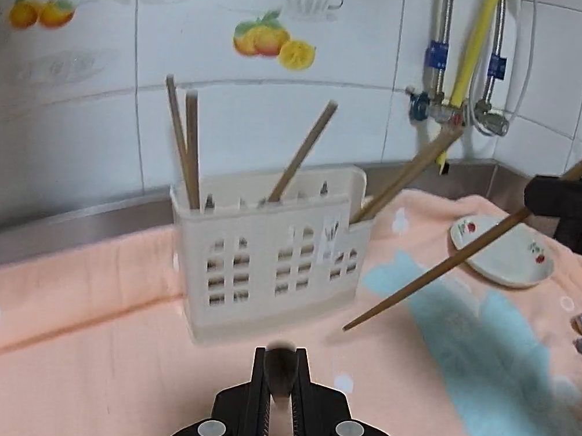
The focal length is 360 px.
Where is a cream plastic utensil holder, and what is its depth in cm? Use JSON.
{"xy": [273, 249], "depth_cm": 30.4}
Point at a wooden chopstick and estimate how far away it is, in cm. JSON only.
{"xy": [281, 379], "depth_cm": 11.9}
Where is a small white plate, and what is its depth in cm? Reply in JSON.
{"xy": [505, 254], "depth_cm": 50.5}
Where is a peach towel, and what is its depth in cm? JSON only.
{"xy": [75, 359], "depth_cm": 30.2}
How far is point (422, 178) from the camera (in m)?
0.512
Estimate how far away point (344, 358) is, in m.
0.340
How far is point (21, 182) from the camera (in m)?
0.282
